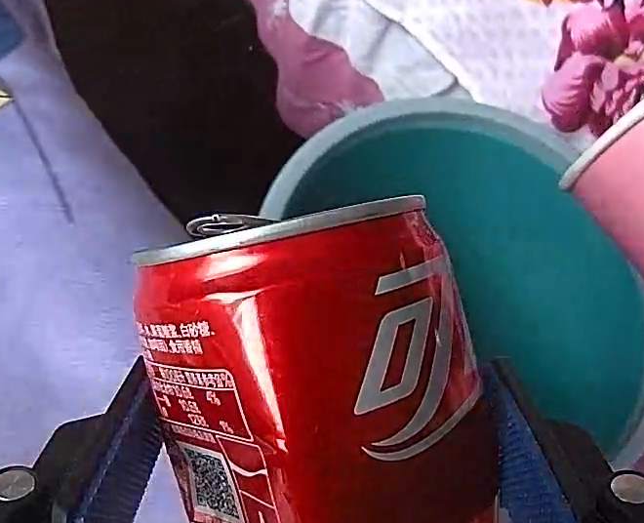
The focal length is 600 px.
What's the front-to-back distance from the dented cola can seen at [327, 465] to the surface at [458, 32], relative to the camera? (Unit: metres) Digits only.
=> 0.313
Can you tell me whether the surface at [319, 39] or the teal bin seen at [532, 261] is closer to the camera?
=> teal bin seen at [532, 261]
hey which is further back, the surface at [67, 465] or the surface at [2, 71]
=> surface at [2, 71]
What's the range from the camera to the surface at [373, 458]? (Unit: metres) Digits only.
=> 0.089
